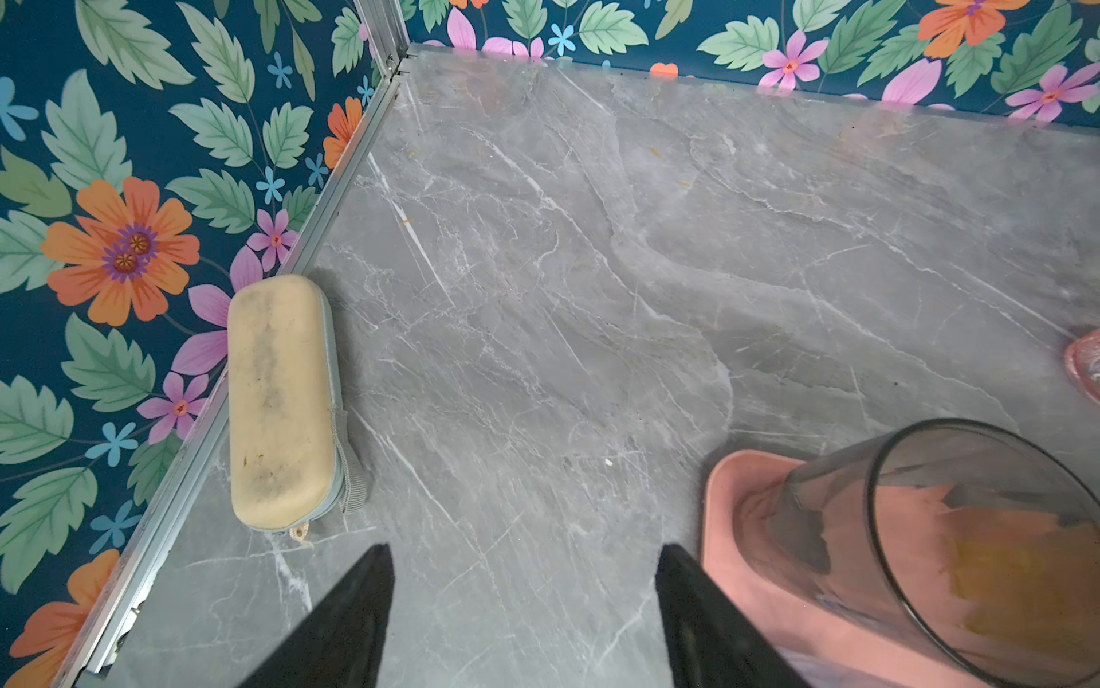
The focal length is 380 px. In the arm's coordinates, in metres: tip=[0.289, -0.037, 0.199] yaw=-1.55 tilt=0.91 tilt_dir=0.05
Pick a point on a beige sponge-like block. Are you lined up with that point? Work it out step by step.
Beige sponge-like block: pixel (279, 399)
Spot straight below the gripper: (534, 553)
Offset right in the picture ≈ -0.175 m
Offset up in the picture ≈ 0.092 m
Picture right, in the arm's axes = (cos(yaw), sin(yaw)) = (cos(-1.55), sin(-1.55)) = (0.021, -1.000)
Picture up, in the arm's axes = (-sin(yaw), cos(yaw)) = (1.000, 0.021)
Move = offset right × picture right + offset up × picture up = -0.175 × (0.021, -1.000) + 0.092 × (1.000, 0.021) = (0.088, 0.177) m
Target = tip + move = (0.289, -0.037) + (0.088, 0.177) = (0.377, 0.140) m
Distance to move = √(0.088² + 0.177²) = 0.198 m
Lined up (within 0.02 m)? 0.198 ≥ 0.02, so no
